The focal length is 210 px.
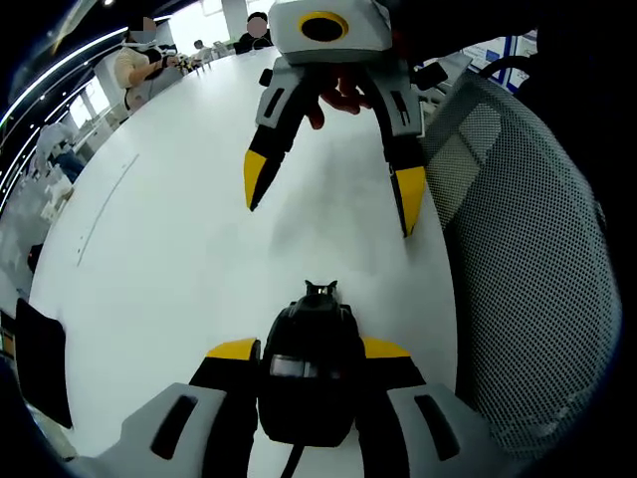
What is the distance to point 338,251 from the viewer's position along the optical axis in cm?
19.2

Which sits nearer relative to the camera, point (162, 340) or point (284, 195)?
point (162, 340)

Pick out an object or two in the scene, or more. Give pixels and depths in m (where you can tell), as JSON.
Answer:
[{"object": "grey mesh chair", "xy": [537, 250]}, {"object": "tape measure", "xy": [311, 382], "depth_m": 0.067}]

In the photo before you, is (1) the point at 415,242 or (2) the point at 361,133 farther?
(2) the point at 361,133

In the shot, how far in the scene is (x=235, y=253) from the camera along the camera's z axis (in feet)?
0.65

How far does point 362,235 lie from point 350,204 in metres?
0.04

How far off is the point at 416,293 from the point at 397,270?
28mm

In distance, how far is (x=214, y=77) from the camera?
2.102 ft

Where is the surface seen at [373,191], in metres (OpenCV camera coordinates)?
(0.067, -0.057, 0.226)

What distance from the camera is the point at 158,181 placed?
0.27m

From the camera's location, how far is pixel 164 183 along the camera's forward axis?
0.27m

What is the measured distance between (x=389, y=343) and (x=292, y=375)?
56 millimetres

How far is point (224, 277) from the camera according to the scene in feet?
0.61

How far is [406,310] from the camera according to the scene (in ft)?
0.53

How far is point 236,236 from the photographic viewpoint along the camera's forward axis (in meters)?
0.21

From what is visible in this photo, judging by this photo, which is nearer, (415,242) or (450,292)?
(450,292)

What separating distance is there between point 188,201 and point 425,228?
28.7 cm

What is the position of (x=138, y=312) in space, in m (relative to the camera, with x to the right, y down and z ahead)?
(-0.197, 0.078, 0.166)
